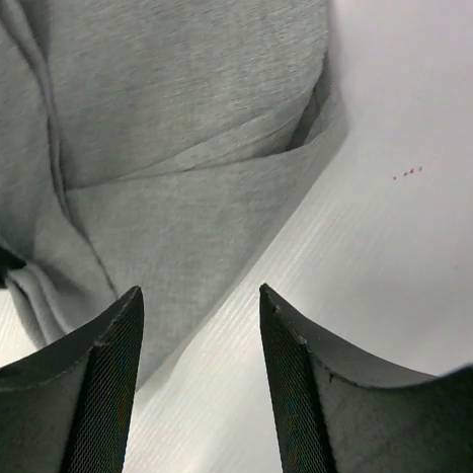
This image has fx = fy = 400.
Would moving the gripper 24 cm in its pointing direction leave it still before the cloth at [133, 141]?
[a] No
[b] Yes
[a]
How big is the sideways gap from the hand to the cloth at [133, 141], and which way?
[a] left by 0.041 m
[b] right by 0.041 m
[a]
